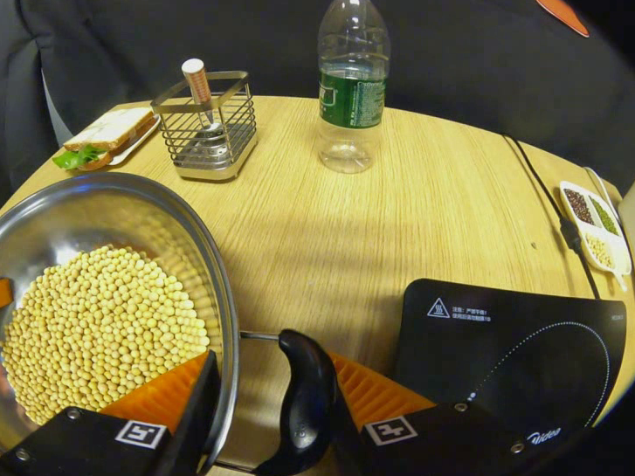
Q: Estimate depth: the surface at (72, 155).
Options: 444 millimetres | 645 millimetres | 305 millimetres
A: 305 millimetres
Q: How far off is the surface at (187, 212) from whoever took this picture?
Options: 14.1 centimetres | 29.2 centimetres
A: 14.1 centimetres
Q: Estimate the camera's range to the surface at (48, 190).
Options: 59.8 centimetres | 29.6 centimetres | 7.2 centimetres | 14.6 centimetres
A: 14.6 centimetres
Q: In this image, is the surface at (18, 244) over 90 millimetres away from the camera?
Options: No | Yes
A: Yes
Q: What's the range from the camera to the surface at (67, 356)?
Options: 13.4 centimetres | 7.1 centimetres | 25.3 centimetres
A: 13.4 centimetres
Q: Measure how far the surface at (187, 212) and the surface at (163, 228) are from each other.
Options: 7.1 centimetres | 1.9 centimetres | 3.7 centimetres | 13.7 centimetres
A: 3.7 centimetres
